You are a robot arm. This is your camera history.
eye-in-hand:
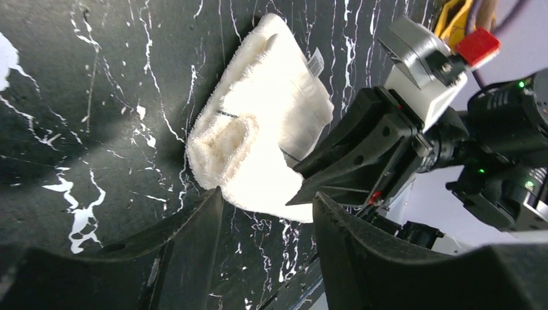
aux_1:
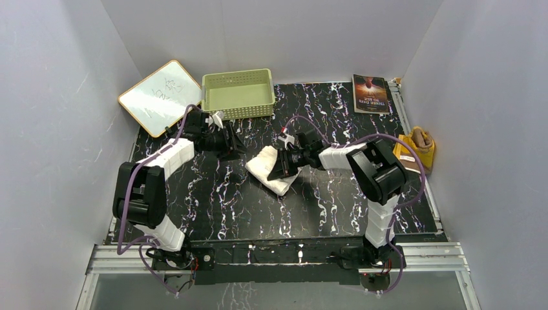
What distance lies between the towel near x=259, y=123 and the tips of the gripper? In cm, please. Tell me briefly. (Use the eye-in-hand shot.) About 8.1 cm.
